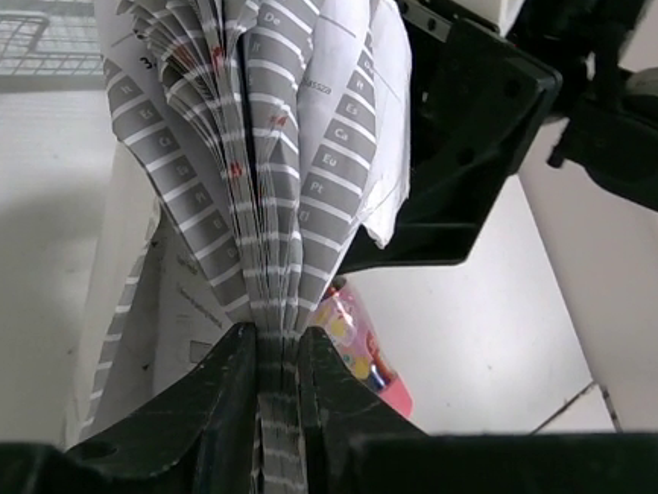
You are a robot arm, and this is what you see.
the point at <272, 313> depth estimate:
140 mm
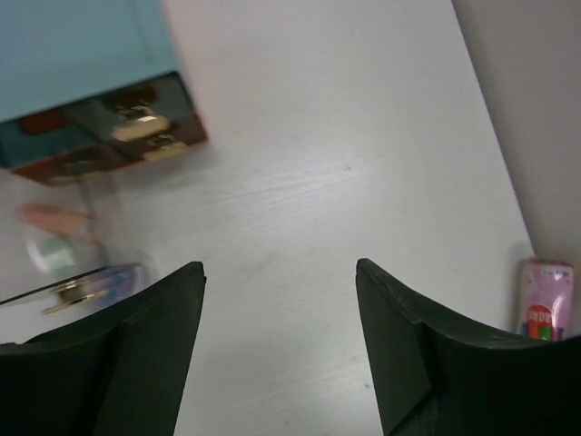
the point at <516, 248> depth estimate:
396 mm
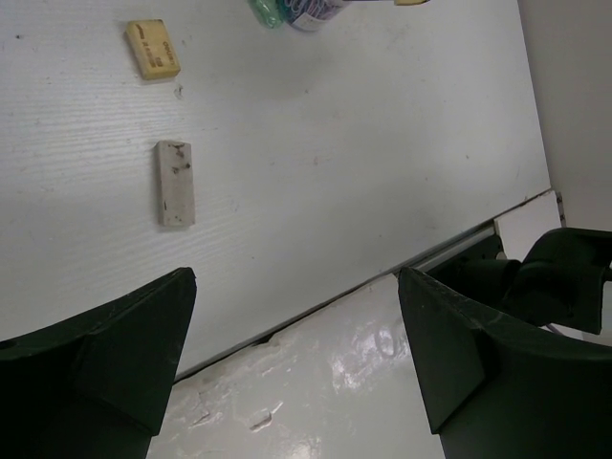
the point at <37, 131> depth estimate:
206 mm
